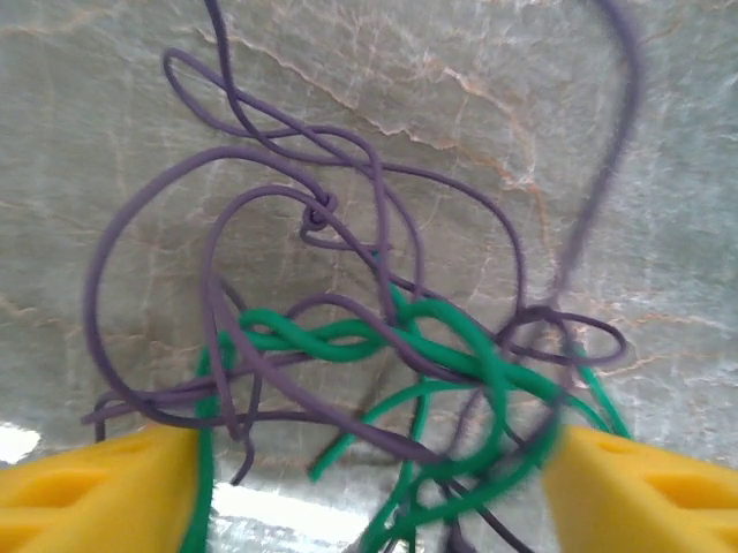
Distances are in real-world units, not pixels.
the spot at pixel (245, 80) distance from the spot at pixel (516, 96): 0.078m.
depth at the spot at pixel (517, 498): 0.146m.
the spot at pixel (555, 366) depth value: 0.145m.
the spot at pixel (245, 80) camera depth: 0.111m.
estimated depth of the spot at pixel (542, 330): 0.143m.
